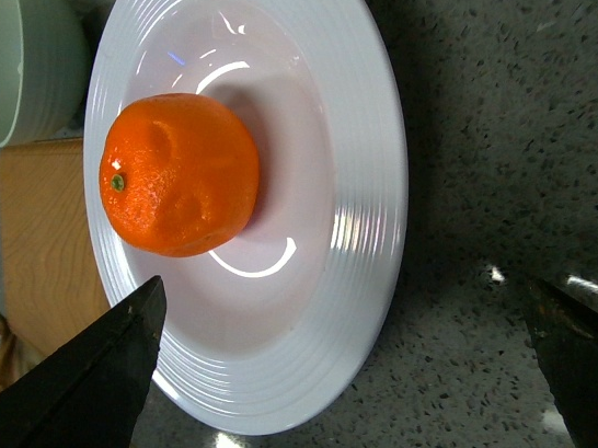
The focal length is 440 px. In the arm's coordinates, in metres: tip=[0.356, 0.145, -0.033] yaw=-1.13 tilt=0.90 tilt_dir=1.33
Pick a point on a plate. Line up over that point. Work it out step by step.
Plate: at (241, 14)
Going straight down, the gripper lands at: (458, 257)
Gap right in the picture: about -0.084 m
Gap up in the picture: about 0.096 m
Picture right, in the arm's axes = (cos(yaw), sin(yaw)) = (cos(-1.13), sin(-1.13)) = (0.427, -0.904)
Picture up, in the arm's axes = (-sin(yaw), cos(yaw)) = (0.904, 0.427)
Move = gap right * picture right + gap up * picture up = -0.084 * (0.427, -0.904) + 0.096 * (0.904, 0.427) = (0.051, 0.117) m
Goal = tip + move = (0.356, 0.145) + (0.051, 0.117) = (0.407, 0.262) m
Length of the move = sqrt(0.051^2 + 0.117^2) = 0.128 m
Lined up before the move (within 0.02 m)? 0.128 >= 0.02, so no
